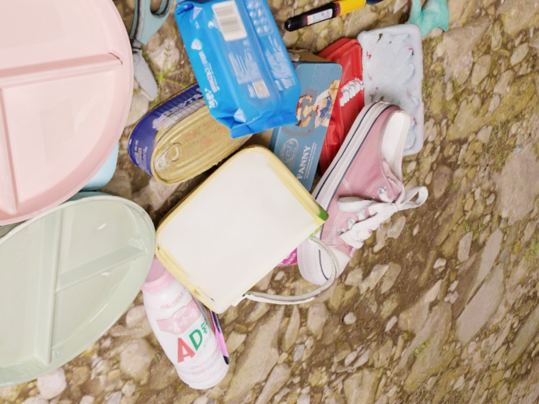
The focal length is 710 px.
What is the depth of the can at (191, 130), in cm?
74.0
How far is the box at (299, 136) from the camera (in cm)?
82.5
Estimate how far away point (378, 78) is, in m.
0.885
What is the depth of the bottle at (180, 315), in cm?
83.1
